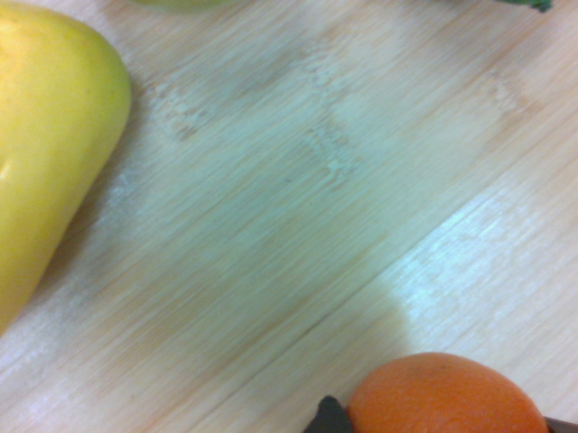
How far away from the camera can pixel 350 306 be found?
161 millimetres

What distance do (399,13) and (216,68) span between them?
5.7cm

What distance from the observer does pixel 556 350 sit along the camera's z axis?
165mm

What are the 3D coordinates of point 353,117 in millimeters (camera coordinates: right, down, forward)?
(19, -28, 162)

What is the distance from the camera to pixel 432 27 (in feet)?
0.544

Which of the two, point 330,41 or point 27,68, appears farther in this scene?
point 330,41

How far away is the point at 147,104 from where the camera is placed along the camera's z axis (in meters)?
0.155

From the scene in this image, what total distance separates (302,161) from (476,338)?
0.075 meters

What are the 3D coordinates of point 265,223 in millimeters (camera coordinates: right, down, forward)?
(-7, 3, 158)

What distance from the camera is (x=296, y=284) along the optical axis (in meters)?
0.159

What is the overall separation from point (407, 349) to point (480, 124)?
0.231 feet

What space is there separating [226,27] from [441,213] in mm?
84

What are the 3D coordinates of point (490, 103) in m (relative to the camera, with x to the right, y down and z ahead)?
(0.060, -0.033, 0.166)

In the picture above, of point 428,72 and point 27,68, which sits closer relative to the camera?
point 27,68

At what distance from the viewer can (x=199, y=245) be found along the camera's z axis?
15.6 centimetres

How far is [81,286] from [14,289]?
0.028 m

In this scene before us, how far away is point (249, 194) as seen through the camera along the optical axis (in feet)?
0.516

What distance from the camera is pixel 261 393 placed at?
15.6 cm

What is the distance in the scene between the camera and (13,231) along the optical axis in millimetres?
118

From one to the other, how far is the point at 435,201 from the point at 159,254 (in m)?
0.083
